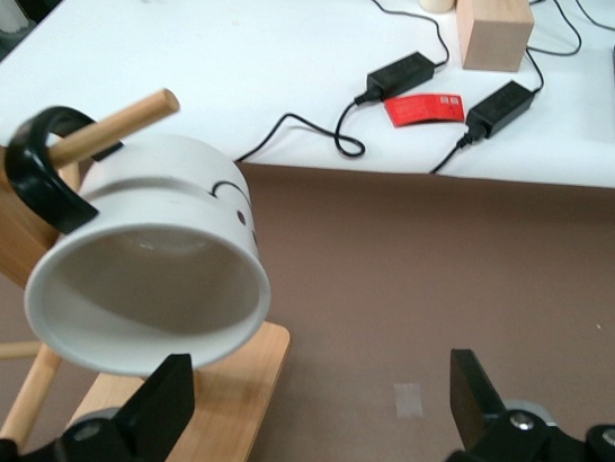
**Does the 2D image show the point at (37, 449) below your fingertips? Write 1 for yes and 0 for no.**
1.

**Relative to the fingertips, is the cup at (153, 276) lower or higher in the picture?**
In the picture, the cup at (153, 276) appears higher than the fingertips.

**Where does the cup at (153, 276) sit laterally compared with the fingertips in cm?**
The left-right offset of the cup at (153, 276) with respect to the end effector is 10.2 cm left.

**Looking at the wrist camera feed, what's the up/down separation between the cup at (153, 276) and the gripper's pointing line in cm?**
Seen from the wrist camera, the cup at (153, 276) sits off the gripper axis vertically, at 0.9 cm up.

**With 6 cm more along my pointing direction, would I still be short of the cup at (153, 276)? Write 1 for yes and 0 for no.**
1

